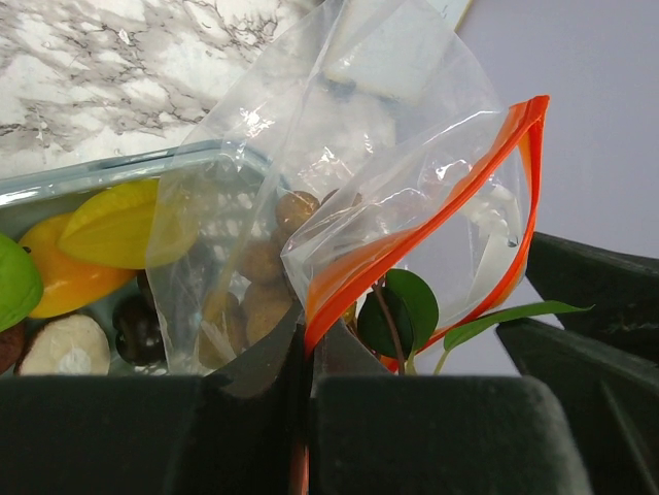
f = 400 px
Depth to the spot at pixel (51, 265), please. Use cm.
It's about 26.2 centimeters away.
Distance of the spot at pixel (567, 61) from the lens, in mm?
Maybe 627 millimeters.
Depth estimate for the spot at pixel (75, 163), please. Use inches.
13.0 inches from the camera.
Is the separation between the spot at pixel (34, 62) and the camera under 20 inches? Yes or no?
yes
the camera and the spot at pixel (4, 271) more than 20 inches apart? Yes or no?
no
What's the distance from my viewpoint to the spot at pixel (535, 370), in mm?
Somewhere near 138 millimeters.
